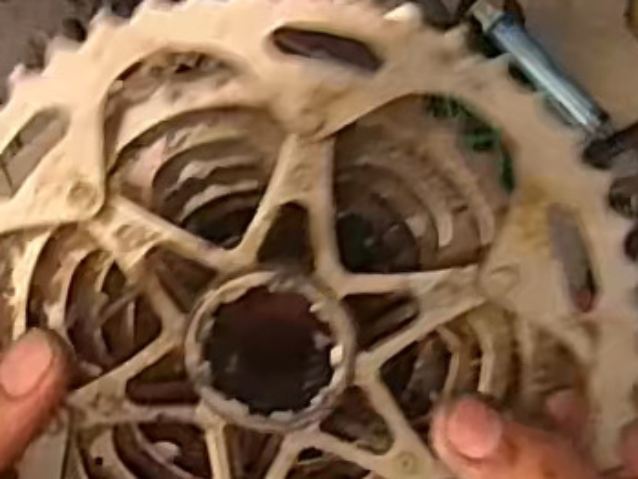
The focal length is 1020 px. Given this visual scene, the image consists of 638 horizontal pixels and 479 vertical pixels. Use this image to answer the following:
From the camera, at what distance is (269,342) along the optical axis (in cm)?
29.6

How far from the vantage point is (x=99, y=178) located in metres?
0.251

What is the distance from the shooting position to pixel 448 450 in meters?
0.249

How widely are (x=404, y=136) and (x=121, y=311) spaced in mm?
91

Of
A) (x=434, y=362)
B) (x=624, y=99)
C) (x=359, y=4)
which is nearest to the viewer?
(x=359, y=4)

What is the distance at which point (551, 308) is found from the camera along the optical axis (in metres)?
0.253

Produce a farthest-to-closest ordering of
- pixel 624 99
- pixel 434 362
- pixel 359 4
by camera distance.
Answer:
pixel 624 99, pixel 434 362, pixel 359 4

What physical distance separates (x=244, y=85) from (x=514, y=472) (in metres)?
0.110

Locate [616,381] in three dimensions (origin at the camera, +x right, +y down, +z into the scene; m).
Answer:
(0.073, 0.034, 0.256)

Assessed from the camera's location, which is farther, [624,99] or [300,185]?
[624,99]

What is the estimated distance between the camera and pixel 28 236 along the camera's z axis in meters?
0.260

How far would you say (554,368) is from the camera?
262 mm

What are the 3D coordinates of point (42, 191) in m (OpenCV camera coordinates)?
(-0.068, -0.012, 0.252)

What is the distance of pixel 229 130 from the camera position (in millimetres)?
254

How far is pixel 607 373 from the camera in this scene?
0.256 meters

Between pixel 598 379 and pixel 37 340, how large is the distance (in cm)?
13.6

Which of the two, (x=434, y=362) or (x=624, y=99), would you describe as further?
(x=624, y=99)

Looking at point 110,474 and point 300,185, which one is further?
point 110,474

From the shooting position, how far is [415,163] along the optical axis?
9.94 inches

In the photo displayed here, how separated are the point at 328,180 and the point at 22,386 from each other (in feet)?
0.281

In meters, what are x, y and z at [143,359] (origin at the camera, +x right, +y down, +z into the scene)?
(-0.045, 0.030, 0.266)

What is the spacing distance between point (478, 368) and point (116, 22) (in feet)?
0.417
